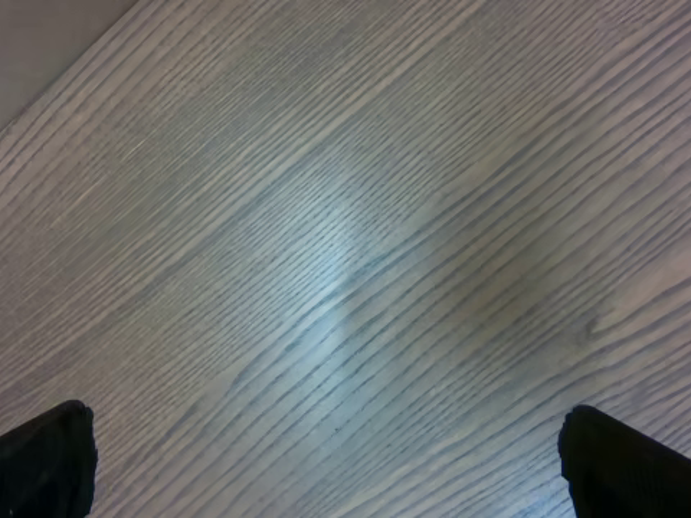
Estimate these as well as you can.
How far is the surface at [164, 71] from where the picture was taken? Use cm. That's 33.1 cm.
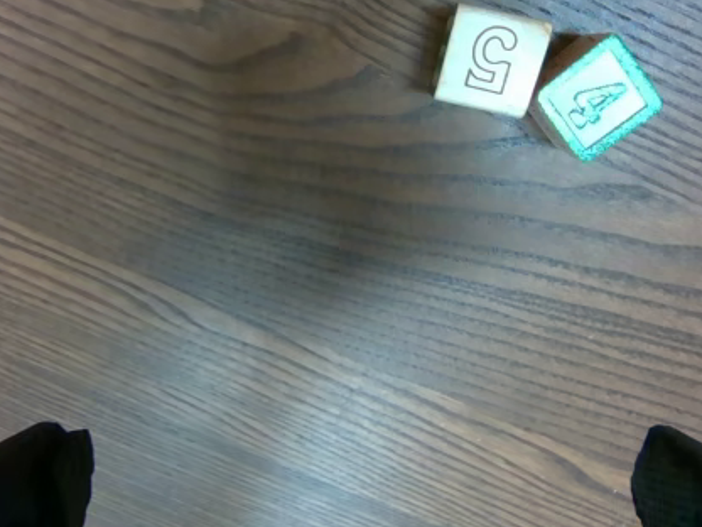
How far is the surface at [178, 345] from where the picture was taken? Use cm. That's 25.8 cm.
